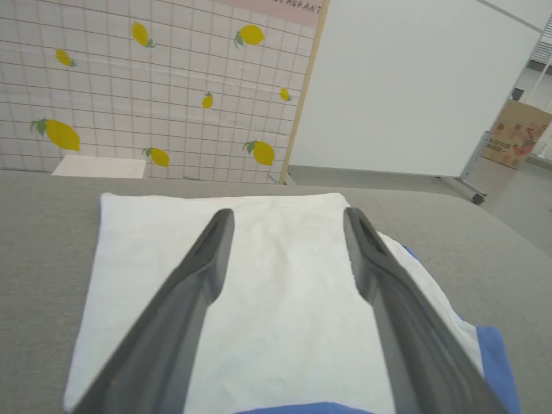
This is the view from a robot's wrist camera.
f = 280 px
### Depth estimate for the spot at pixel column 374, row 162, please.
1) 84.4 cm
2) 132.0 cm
2

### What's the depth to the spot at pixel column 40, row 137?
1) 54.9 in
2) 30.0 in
2

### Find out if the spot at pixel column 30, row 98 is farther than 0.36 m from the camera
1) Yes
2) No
1

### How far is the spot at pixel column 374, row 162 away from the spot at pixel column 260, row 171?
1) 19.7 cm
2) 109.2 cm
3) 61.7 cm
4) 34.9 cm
3

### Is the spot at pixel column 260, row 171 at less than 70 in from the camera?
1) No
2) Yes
2

